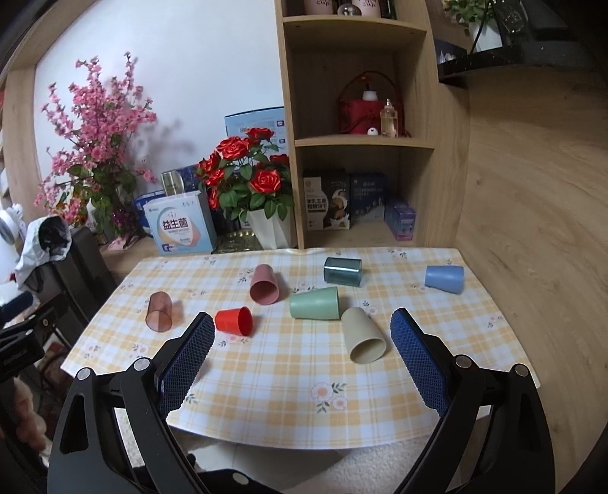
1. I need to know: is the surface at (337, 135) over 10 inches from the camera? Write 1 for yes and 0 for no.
1
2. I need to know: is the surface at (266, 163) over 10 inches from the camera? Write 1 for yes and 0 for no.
1
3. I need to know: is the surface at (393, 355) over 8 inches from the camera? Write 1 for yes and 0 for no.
1
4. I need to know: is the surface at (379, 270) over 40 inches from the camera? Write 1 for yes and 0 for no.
0
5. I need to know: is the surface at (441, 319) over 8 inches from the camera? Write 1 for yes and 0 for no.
1
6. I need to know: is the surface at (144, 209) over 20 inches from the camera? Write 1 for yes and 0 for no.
1
